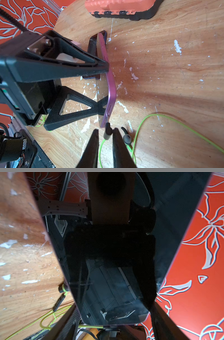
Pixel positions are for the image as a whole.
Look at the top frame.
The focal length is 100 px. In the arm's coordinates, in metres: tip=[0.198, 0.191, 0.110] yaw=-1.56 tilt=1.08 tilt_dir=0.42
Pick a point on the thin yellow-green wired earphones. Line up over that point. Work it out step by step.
Thin yellow-green wired earphones: at (190, 129)
Spot straight below the gripper: (141, 133)
Offset right in the picture ≈ 0.066 m
Offset up in the picture ≈ 0.005 m
Picture right, in the arm's axes = (cos(yaw), sin(yaw)) = (cos(-1.56), sin(-1.56)) = (0.011, -1.000)
Picture up, in the arm's axes = (-sin(yaw), cos(yaw)) = (1.000, 0.011)
Move = offset right * picture right + offset up * picture up = 0.066 * (0.011, -1.000) + 0.005 * (1.000, 0.011) = (0.006, -0.066) m
Goal = tip + move = (0.198, 0.191) + (0.006, -0.066) = (0.204, 0.125) m
Length of the move = sqrt(0.006^2 + (-0.066)^2) = 0.066 m
Lined up already (within 0.02 m)? 0.066 >= 0.02, so no
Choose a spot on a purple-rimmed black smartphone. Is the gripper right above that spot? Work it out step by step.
Purple-rimmed black smartphone: at (110, 83)
Spot straight below the gripper: (141, 133)
Offset right in the picture ≈ 0.008 m (as if seen from straight overhead; perspective puts the point's pixel left of the landing spot)
Offset up in the picture ≈ 0.046 m
Picture right, in the arm's axes = (cos(yaw), sin(yaw)) = (cos(-1.56), sin(-1.56)) = (0.011, -1.000)
Picture up, in the arm's axes = (-sin(yaw), cos(yaw)) = (1.000, 0.011)
Move = offset right * picture right + offset up * picture up = 0.008 * (0.011, -1.000) + 0.046 * (1.000, 0.011) = (0.046, -0.007) m
Goal = tip + move = (0.198, 0.191) + (0.046, -0.007) = (0.244, 0.184) m
Length of the move = sqrt(0.046^2 + (-0.007)^2) = 0.047 m
Lined up (within 0.02 m)? 0.047 >= 0.02, so no
